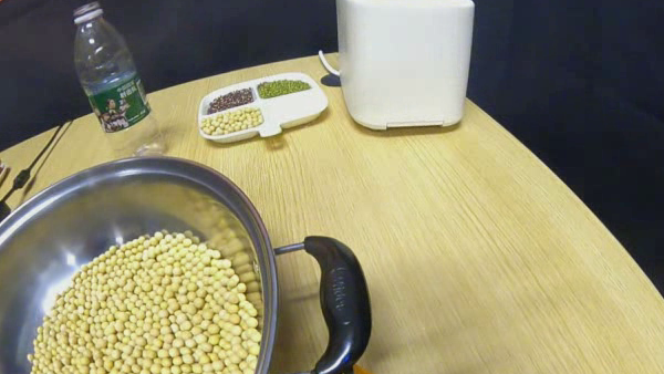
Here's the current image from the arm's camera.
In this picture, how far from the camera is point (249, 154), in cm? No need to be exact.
35cm.

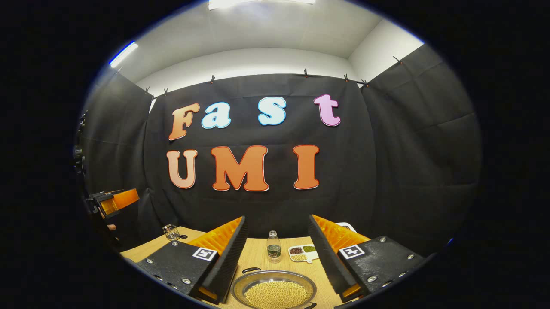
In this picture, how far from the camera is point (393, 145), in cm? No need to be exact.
67cm.

